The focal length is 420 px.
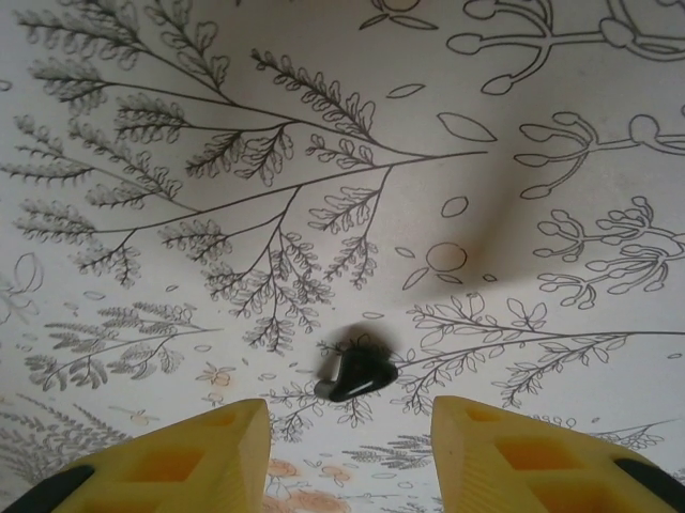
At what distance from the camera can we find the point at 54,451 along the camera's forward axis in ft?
0.752

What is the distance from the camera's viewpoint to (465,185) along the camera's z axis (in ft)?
0.275

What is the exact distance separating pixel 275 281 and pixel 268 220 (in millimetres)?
20

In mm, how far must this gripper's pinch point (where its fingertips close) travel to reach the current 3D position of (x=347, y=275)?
33

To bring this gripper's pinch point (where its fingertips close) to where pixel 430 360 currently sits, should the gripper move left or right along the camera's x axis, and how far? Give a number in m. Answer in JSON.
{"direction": "right", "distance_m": 0.024}

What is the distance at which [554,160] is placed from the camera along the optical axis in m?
0.077

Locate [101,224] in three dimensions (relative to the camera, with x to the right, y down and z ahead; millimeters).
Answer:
(-64, -8, 109)

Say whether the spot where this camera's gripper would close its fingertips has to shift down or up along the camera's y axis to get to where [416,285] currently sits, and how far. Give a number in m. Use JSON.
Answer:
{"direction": "up", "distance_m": 0.028}

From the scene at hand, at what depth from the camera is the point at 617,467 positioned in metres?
0.060

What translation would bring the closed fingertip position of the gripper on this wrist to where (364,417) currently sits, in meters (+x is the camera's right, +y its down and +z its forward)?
(0.005, 0.022, 0.055)

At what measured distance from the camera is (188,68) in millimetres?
78

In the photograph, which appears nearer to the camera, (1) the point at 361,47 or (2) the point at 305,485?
(1) the point at 361,47

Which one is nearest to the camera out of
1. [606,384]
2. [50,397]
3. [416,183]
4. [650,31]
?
[650,31]

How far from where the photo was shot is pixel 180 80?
0.262 feet

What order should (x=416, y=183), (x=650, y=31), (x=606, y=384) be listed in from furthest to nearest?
(x=606, y=384) > (x=416, y=183) > (x=650, y=31)

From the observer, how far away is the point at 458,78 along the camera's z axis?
0.071m

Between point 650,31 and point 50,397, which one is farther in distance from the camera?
point 50,397

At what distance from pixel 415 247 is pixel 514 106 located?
0.036 m

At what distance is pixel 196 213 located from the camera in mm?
101

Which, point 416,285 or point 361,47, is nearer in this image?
point 361,47

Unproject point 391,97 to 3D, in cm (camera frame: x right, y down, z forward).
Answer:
(0.8, -2.9, 7.5)

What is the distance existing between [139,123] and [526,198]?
81 mm

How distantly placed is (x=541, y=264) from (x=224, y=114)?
0.075 m

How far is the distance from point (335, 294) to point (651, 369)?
8.5 centimetres

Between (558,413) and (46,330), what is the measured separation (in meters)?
0.175

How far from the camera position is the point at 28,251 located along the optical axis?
0.397ft

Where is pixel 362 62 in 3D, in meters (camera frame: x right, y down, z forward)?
(0.003, -0.034, 0.072)
